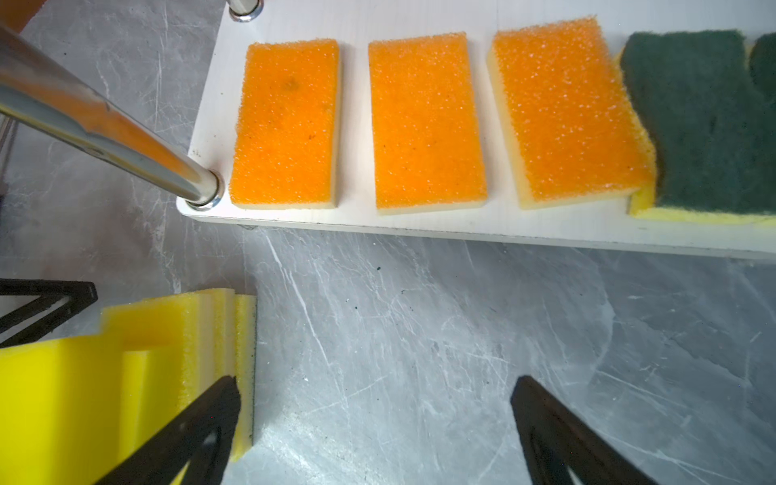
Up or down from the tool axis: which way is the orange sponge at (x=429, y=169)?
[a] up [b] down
a
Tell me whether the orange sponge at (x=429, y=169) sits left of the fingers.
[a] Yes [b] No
b
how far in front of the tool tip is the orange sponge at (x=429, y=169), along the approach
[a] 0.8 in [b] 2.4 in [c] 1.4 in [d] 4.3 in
d
